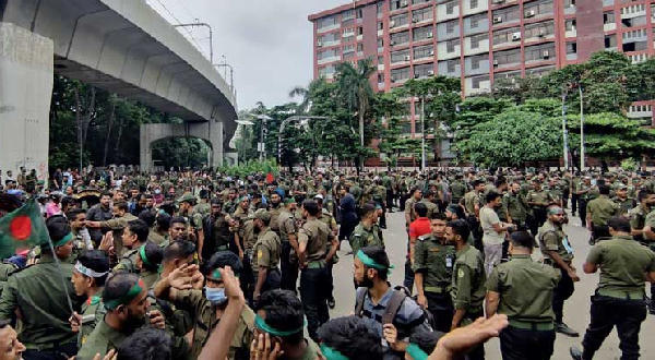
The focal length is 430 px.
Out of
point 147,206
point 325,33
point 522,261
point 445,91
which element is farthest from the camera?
point 325,33

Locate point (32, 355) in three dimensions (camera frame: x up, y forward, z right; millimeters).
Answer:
(-1257, 3113, -2118)

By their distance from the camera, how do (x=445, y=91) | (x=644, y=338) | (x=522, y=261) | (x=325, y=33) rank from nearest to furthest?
(x=522, y=261), (x=644, y=338), (x=445, y=91), (x=325, y=33)

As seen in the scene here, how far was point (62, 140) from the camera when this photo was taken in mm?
34344

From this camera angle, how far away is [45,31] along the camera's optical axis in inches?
527

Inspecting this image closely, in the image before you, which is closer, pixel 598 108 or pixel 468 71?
pixel 598 108

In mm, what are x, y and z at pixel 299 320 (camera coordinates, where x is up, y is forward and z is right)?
(-735, 2273, -146)

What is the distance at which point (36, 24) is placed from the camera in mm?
12961

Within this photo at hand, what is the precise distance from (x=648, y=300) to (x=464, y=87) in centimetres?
4925

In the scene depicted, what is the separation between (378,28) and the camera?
2339 inches

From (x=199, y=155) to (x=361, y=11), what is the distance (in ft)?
101

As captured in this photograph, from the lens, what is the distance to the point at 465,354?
1699 millimetres

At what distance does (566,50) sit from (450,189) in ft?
139

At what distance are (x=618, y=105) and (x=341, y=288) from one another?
3499 centimetres

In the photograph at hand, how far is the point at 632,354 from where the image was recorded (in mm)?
4156

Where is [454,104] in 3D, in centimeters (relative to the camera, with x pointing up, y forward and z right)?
(715, 4091, 1199)

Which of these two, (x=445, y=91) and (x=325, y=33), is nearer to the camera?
(x=445, y=91)

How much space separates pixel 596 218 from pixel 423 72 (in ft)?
162

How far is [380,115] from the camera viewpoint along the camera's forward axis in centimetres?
4259

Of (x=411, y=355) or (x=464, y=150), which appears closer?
(x=411, y=355)

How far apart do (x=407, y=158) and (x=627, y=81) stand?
22.4m

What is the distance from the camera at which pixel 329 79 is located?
66.9 m

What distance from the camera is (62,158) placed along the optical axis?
30516 millimetres
